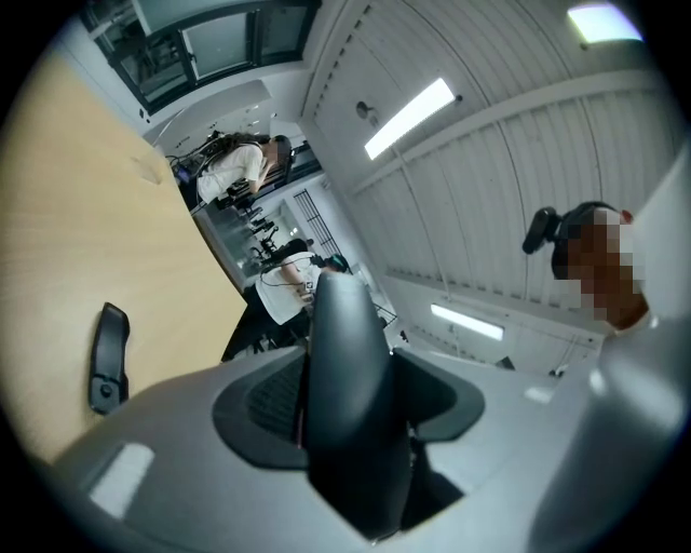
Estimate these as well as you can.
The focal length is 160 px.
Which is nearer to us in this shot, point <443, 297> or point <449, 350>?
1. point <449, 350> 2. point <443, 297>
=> 2
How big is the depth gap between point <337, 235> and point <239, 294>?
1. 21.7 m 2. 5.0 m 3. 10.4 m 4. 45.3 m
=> 2
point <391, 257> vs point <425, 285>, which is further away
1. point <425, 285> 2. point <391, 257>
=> 2
